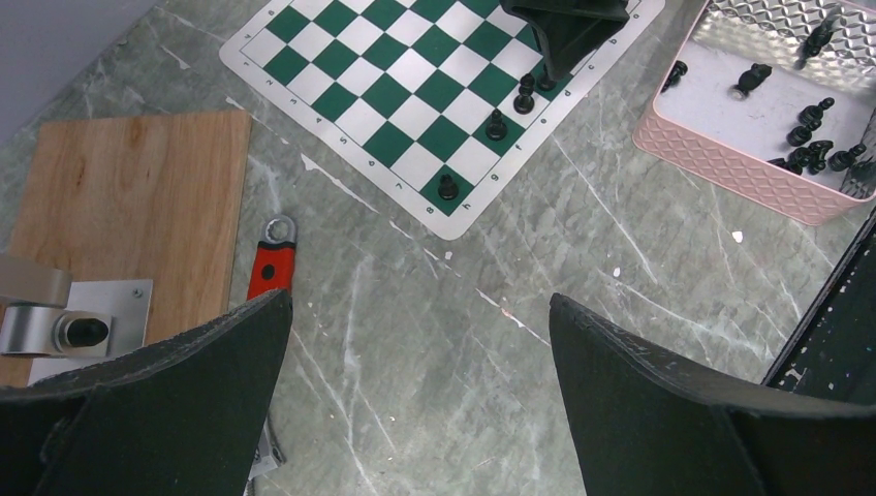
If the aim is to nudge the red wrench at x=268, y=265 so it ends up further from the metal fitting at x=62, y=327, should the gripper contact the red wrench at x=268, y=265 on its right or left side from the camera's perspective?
Left

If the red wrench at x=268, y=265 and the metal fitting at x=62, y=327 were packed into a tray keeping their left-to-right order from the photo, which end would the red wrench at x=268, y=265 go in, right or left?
Right

